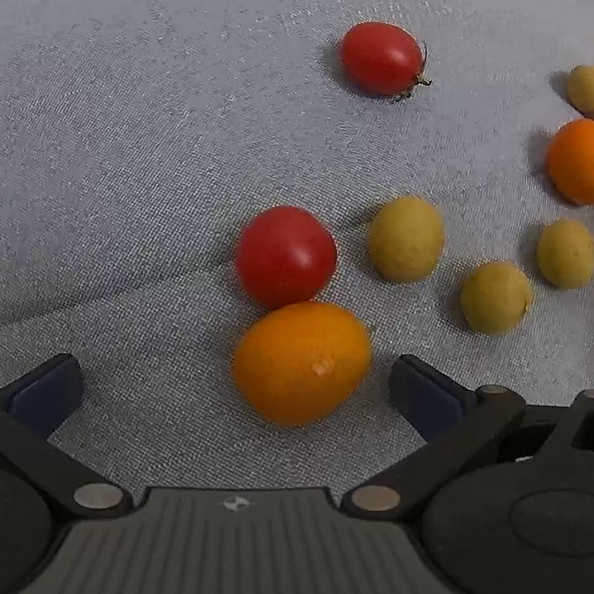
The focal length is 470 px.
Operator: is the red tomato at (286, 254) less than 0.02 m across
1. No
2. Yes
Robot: 1
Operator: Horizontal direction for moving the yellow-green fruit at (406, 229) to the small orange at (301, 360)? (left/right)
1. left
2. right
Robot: 1
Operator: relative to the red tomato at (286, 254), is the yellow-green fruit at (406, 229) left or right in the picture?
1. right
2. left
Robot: 1
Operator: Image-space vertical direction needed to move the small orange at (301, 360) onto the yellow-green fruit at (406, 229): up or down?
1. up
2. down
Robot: 1
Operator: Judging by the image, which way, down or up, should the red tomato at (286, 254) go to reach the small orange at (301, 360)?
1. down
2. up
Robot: 1
